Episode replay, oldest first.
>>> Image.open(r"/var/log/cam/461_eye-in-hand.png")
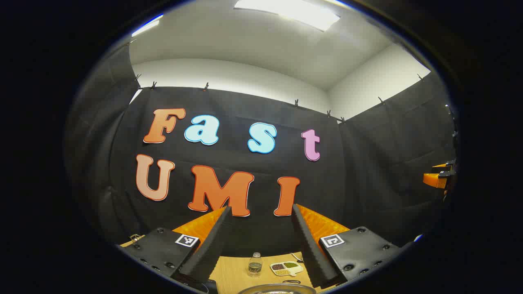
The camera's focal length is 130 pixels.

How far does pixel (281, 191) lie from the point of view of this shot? 65.5 cm
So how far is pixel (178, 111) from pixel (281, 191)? 81.5 cm
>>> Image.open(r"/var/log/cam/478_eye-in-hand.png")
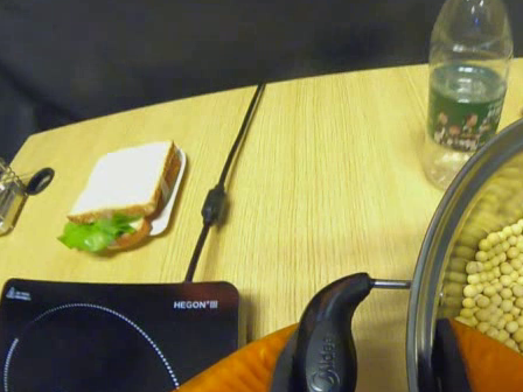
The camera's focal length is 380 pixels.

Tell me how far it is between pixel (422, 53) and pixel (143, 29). 41.8 cm
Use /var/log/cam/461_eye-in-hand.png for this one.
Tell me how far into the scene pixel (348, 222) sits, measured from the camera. 61.4 cm
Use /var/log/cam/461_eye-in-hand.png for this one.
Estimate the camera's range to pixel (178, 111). 66.1 cm
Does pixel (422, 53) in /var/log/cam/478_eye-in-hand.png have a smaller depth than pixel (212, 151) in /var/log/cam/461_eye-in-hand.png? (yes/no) yes
